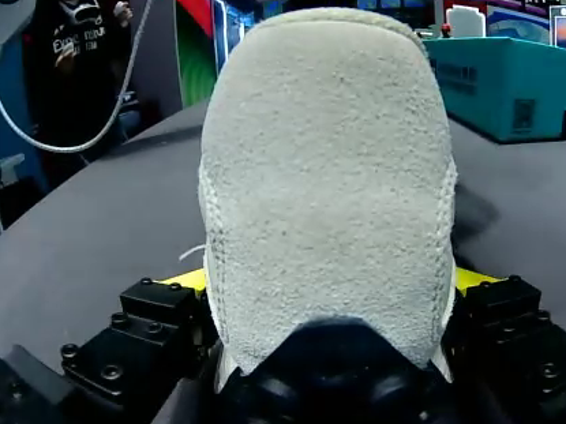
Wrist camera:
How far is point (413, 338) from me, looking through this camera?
0.064 m
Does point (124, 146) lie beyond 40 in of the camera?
No
